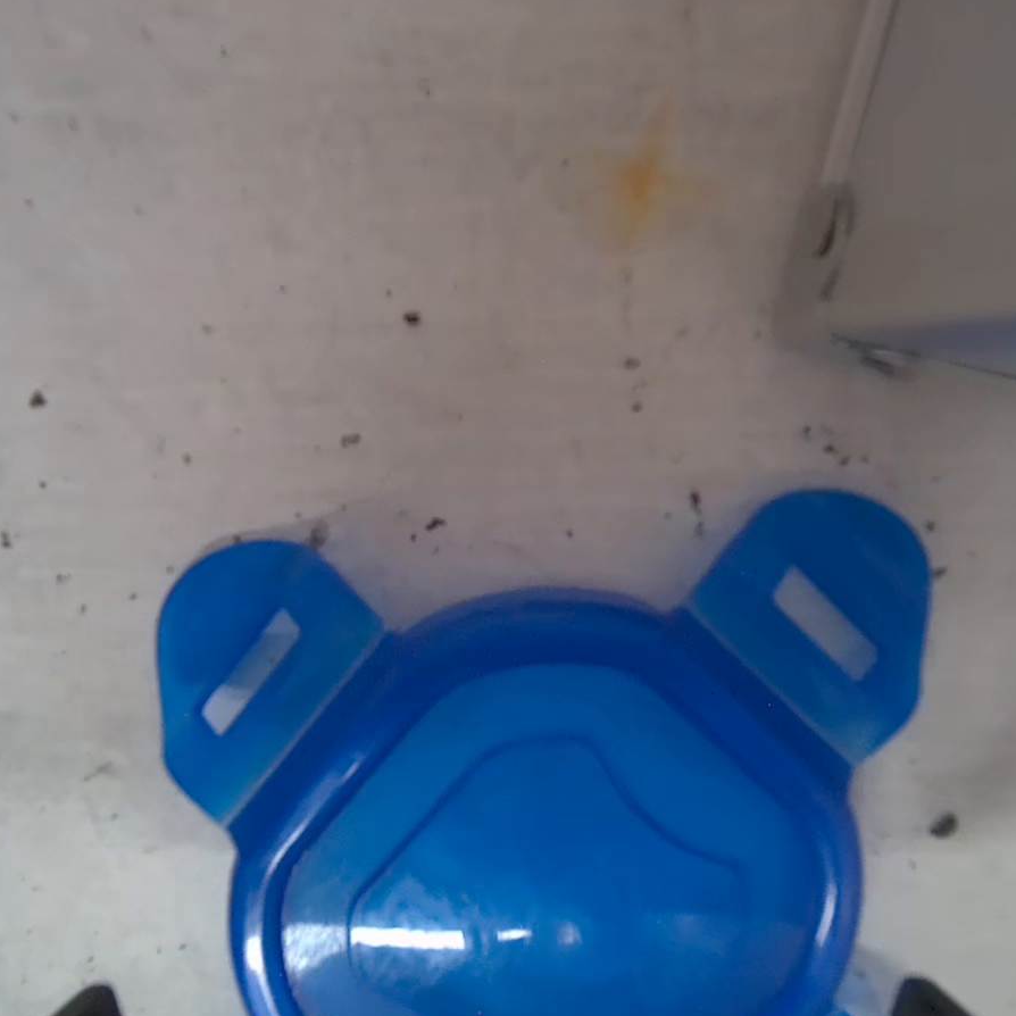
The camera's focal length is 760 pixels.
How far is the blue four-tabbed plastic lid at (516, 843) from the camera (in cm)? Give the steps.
Real size ≈ 8.6 cm
Opposite edges: (237, 843), (856, 845)
Size in pixels = √((856 - 237)² + (845 - 843)²) = 619 px
Depth = focal length × real size / size in pixels = 760 × 8.6 / 619 = 10.6 cm
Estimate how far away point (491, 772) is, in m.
0.10
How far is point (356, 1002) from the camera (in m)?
0.11
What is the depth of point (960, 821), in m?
0.12
